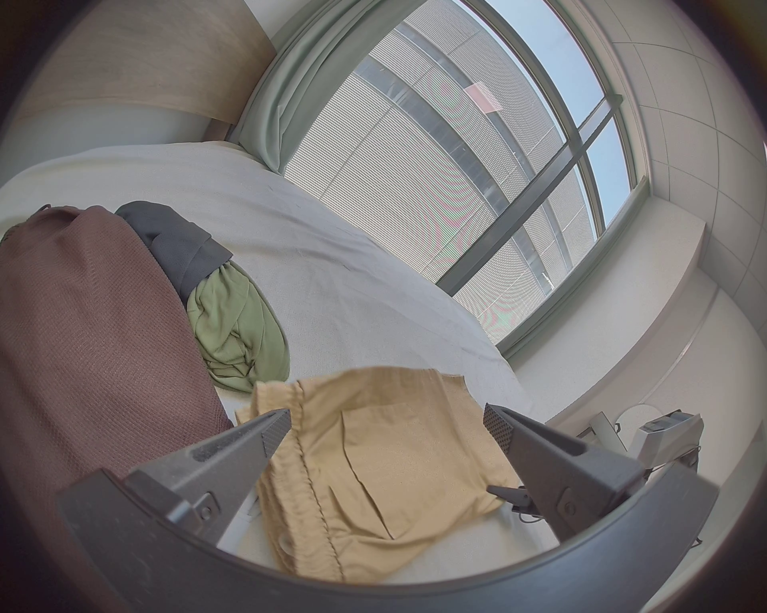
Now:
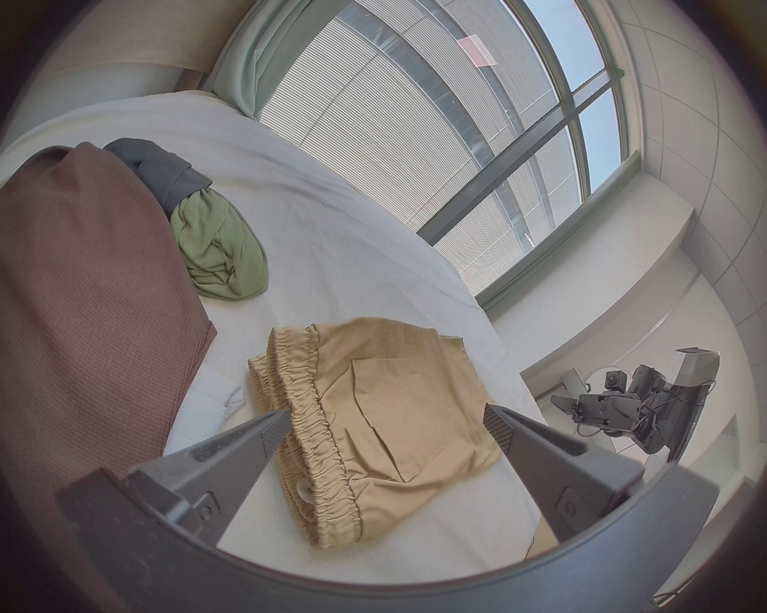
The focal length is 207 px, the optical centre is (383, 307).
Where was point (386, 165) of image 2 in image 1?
[404, 219]
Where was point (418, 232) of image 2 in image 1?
[437, 283]
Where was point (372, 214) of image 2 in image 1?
[393, 271]
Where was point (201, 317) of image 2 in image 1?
[220, 418]
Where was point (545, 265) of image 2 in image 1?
[566, 307]
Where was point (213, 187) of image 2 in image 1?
[234, 259]
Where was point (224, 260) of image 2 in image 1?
[243, 352]
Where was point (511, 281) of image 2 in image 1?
[533, 327]
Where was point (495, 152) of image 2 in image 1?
[509, 198]
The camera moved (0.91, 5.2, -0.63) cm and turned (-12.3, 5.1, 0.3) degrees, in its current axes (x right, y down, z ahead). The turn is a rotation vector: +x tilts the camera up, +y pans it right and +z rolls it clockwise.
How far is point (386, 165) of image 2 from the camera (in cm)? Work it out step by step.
Same point in image 1: (404, 219)
Lens distortion: too large to triangulate
Depth ~ 105.7 cm
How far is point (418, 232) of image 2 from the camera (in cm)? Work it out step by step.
Same point in image 1: (437, 283)
Lens distortion: small
With the camera's turn undone = (437, 283) rotated by (12.3, -5.1, -0.3) degrees = (420, 237)
Parallax in y = 237 - 232 = 5 px, too small to triangulate
Depth ~ 151.4 cm
